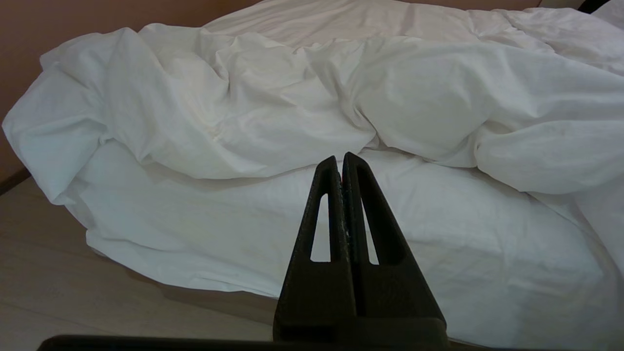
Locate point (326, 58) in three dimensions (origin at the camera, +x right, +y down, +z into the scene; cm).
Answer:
(2.4, -21.7, 57.1)

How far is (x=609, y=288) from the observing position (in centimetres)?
45.2

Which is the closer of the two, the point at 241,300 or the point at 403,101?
the point at 403,101

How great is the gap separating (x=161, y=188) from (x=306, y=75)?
1.104 ft

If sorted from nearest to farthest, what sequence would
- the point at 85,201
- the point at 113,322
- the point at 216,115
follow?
the point at 216,115 → the point at 85,201 → the point at 113,322

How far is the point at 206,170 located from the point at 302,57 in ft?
0.919

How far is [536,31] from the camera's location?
1.244m

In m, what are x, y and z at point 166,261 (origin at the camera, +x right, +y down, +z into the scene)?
(-0.312, 0.175, 0.676)

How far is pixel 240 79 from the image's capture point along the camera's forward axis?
1.796 ft

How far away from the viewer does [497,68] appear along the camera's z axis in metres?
0.494

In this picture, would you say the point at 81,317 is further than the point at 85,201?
Yes

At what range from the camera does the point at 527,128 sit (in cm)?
49.0

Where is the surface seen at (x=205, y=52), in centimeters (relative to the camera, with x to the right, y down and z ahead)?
(-20.1, -23.8, 59.5)

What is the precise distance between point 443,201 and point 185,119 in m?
0.418

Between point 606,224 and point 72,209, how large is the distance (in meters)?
0.956

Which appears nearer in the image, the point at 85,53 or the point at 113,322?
the point at 85,53

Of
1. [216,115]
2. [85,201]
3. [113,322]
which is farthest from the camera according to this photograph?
[113,322]

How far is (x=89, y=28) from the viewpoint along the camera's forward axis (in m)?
1.452

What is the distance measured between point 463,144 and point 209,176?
423mm

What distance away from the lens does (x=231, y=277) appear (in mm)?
655

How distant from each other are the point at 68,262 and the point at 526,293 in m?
1.273

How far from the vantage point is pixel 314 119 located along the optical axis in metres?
0.528

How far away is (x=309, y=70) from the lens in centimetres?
57.8
